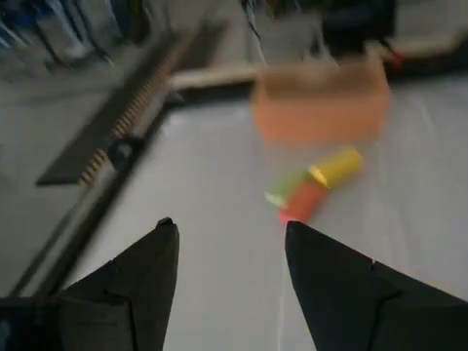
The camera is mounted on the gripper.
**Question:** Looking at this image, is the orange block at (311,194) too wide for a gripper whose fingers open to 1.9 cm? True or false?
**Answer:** True

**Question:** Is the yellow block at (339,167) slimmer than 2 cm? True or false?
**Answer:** False

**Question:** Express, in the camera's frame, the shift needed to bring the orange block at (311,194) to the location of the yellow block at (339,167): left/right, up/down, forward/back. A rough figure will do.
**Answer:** Right: 4 cm; up: 3 cm; forward: 1 cm

